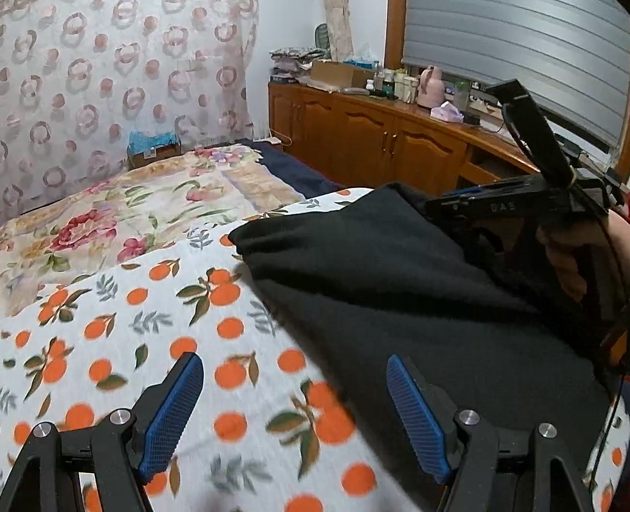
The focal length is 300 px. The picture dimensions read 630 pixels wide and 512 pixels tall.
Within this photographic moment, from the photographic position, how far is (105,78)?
1250 mm

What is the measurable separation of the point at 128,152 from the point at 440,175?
1.738 metres

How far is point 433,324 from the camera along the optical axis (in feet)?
0.677

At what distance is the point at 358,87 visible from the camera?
1545 millimetres

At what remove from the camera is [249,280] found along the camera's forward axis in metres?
0.254

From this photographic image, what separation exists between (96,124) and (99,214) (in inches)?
41.31

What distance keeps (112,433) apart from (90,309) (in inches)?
8.34

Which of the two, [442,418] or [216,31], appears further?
[216,31]

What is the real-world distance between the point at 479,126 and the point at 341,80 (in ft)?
2.623

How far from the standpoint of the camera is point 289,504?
0.122 meters

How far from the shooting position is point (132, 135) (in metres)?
1.557

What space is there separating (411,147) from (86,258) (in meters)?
1.320

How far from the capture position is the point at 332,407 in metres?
0.171

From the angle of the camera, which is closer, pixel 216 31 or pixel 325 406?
pixel 325 406

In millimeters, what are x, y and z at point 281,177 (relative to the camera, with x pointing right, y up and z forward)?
(-113, 274, 1027)

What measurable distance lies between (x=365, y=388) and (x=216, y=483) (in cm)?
10.6

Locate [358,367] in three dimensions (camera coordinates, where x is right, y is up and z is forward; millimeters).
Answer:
(28, -69, 177)

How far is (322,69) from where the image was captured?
157.4cm

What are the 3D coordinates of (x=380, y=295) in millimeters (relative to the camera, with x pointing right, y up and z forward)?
(48, -28, 215)

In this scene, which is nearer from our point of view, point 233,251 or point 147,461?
point 147,461

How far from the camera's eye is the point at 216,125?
1862 millimetres

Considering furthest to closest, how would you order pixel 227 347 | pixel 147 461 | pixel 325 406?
1. pixel 227 347
2. pixel 325 406
3. pixel 147 461

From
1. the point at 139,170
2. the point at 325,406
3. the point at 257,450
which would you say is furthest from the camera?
the point at 139,170
